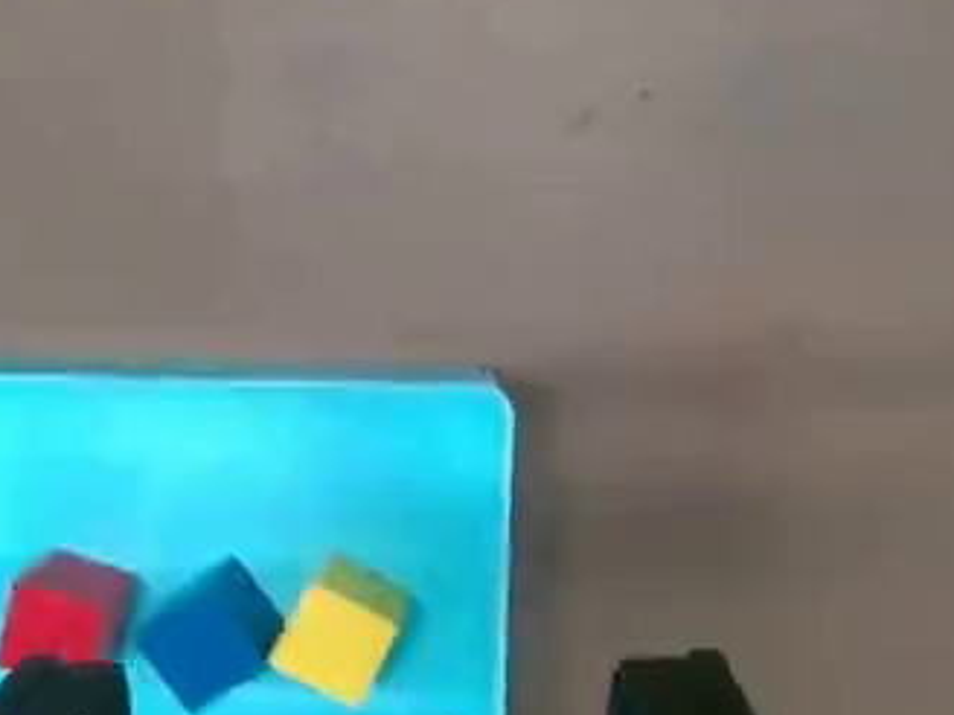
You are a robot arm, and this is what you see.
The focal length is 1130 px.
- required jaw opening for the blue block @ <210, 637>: 62 millimeters
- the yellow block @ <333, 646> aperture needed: 49 millimeters
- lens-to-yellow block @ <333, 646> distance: 541 millimeters
